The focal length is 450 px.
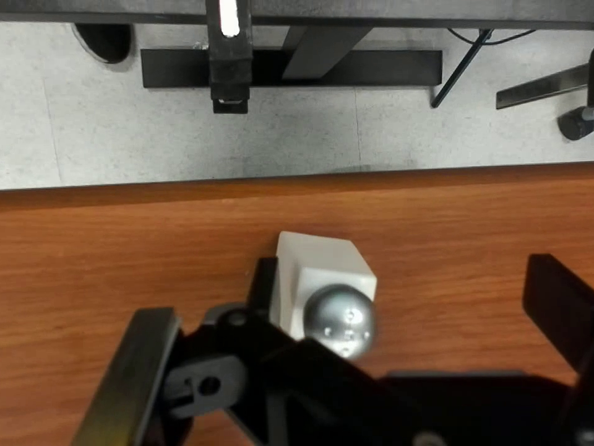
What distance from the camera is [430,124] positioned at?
40.25 inches

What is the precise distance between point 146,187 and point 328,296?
0.107 m

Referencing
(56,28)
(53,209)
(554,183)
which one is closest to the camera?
(53,209)

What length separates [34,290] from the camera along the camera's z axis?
0.693ft

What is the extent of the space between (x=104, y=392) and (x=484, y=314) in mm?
201

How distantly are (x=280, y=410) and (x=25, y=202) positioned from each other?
0.167 meters

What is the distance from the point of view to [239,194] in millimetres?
217

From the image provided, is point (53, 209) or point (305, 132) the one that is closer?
point (53, 209)

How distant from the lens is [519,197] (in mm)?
229

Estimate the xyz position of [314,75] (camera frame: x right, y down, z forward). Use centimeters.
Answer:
(3.4, -28.9, 88.8)

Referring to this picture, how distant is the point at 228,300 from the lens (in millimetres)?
221

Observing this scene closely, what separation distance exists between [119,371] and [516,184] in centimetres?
20.7

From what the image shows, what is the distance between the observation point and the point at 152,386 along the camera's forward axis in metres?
0.090

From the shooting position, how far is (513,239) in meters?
0.232

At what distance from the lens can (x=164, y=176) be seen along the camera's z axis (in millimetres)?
976

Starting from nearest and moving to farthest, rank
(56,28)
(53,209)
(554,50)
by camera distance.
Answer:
(53,209)
(56,28)
(554,50)

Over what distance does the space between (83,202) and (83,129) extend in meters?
0.832

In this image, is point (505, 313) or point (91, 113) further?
point (91, 113)

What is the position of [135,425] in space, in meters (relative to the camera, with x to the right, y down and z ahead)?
(-0.028, 0.035, 0.080)

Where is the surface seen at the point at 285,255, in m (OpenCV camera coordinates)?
(-0.005, 0.014, 0.197)

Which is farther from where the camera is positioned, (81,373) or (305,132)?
(305,132)

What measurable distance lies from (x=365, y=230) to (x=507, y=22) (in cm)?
14.2

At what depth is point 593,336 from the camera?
0.389 ft
